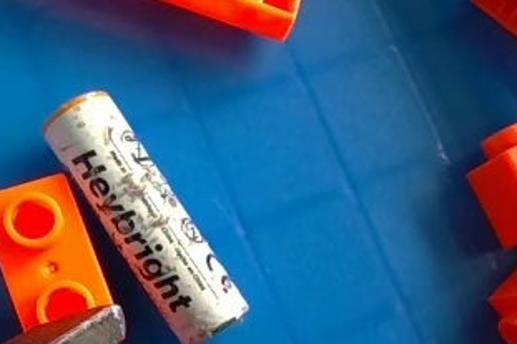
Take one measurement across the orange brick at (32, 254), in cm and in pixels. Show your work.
Physical span ≈ 1.4 cm
Opposite edges: (0, 266), (86, 235)
Span in pixels = sqrt((86 - 0)^2 + (266 - 235)^2) = 91 px
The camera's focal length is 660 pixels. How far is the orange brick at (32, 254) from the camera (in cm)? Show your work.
Distance from the camera = focal length * physical span / span in pixels = 660 * 1.4 / 91 = 10.2 cm
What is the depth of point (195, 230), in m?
0.112
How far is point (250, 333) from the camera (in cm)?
12.4
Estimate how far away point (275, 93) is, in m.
0.133
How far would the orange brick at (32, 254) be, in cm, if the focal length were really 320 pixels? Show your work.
Distance from the camera = focal length * physical span / span in pixels = 320 * 1.4 / 91 = 4.9 cm
